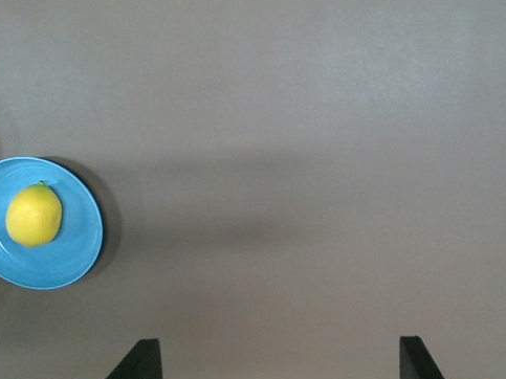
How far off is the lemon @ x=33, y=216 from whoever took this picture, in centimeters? 53.5
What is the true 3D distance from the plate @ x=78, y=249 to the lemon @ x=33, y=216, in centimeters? 8.4
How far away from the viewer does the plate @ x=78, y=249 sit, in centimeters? 59.5
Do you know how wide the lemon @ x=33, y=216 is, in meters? 0.078
